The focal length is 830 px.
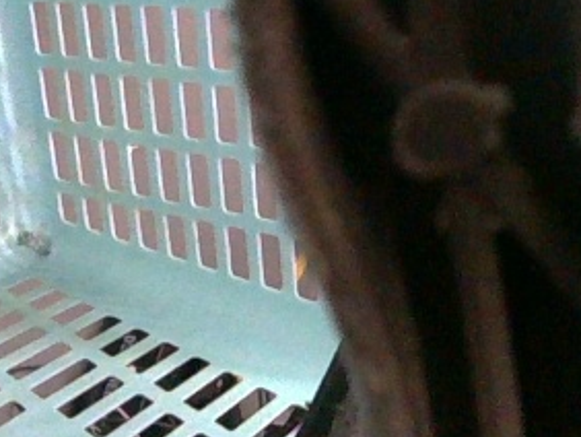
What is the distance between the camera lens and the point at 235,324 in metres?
0.306

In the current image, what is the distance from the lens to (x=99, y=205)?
33.5cm

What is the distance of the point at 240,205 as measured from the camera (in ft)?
0.965

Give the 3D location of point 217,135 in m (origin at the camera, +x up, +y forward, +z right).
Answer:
(0.029, 0.288, -0.025)

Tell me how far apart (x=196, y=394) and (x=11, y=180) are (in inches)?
5.13

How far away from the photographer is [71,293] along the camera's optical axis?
33.1 cm

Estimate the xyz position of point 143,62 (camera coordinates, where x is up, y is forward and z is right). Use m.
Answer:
(0.056, 0.295, -0.053)

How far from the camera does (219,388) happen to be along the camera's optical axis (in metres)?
0.286

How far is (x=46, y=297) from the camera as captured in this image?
0.331 m

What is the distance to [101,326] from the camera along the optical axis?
31.4 centimetres

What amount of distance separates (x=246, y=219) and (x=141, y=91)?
2.40 inches

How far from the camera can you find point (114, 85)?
30.7 cm

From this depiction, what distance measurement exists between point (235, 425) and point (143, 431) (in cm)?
3.0

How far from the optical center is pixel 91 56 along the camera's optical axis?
0.308 metres

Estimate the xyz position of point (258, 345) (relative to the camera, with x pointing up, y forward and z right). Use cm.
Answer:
(-4.4, 29.8, -1.1)
